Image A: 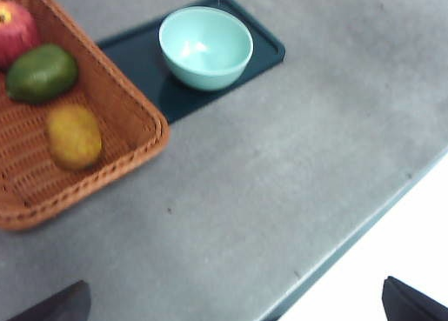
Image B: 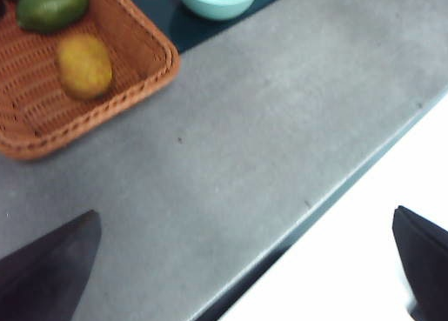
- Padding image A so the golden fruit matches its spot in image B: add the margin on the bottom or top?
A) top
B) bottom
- B)
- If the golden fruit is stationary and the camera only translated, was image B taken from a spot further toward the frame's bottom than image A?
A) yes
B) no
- A)
